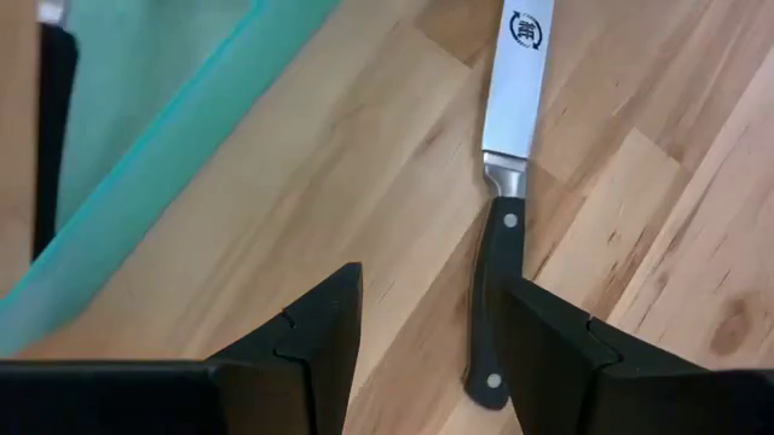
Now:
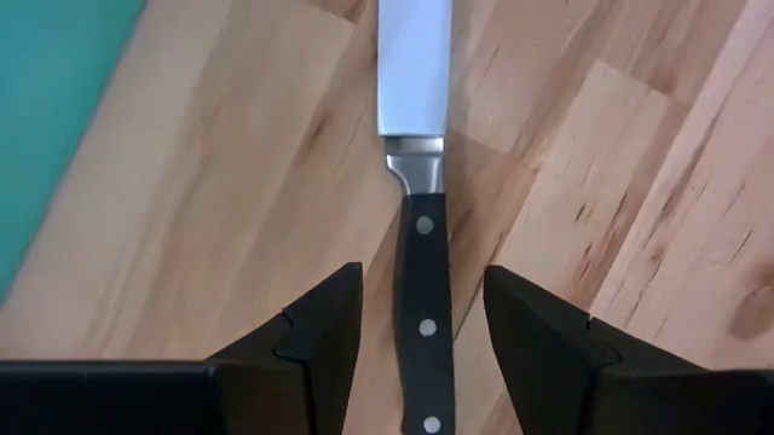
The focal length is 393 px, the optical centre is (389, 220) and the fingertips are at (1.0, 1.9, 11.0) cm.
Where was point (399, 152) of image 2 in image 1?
[494, 164]
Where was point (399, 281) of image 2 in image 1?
[484, 261]
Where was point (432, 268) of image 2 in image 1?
[511, 254]
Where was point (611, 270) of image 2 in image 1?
[629, 284]
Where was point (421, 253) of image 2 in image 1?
[503, 242]
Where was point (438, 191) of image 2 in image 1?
[521, 197]
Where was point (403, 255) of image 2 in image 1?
[488, 242]
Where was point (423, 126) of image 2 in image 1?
[513, 148]
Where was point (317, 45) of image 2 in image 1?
[443, 78]
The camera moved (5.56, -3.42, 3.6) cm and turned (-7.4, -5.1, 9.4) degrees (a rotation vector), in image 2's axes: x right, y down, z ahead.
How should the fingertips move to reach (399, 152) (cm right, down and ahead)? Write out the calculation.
Match in image 1: (494, 164)
Lens distortion: small
Without the rotation = (494, 164) rotated by (7.4, 5.1, -9.4) degrees = (521, 88)
Shift in x = 521 − 399 = 122 px
Pixels from centre = 521 − 389 = 132 px
Depth = (focal length × move right − pixels from centre × move ahead) / shift = (393 × 5.56 − 132 × 3.6) / 122 = (2185.08 − 475.2) / 122 = 1709.88 / 122 = 14.0 cm
Right of the camera = (x − centre x) × depth / focal length = (399 − 389) × 14.0 / 393 = 0.4 cm
Down from the camera = (y − centre y) × depth / focal length = (152 − 220) × 14.0 / 393 = -2.4 cm
From the fingertips = (right, down, depth) − fingertips = (0.4, -2.4, 14.0) − (1.0, 1.9, 11.0) = (-0.6, -4.3, 3.0) cm
If I closed now, would that point be between the fingertips? no
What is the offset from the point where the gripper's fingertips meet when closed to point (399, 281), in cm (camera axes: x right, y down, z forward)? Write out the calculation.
Match in image 1: (484, 261)
Lens distortion: small
Without the rotation = (484, 261) rotated by (7.4, 5.1, -9.4) degrees = (523, 191)
Shift in x = 523 − 399 = 124 px
Pixels from centre = 523 − 389 = 134 px
Depth = (focal length × move right − pixels from centre × move ahead) / shift = (393 × 5.56 − 134 × 3.6) / 124 = (2185.08 − 482.4) / 124 = 1702.68 / 124 = 13.7 cm
Right of the camera = (x − centre x) × depth / focal length = (399 − 389) × 13.7 / 393 = 0.3 cm
Down from the camera = (y − centre y) × depth / focal length = (281 − 220) × 13.7 / 393 = 2.1 cm
From the fingertips = (right, down, depth) − fingertips = (0.3, 2.1, 13.7) − (1.0, 1.9, 11.0) = (-0.7, 0.2, 2.7) cm
If I closed now, would that point be between the fingertips? no
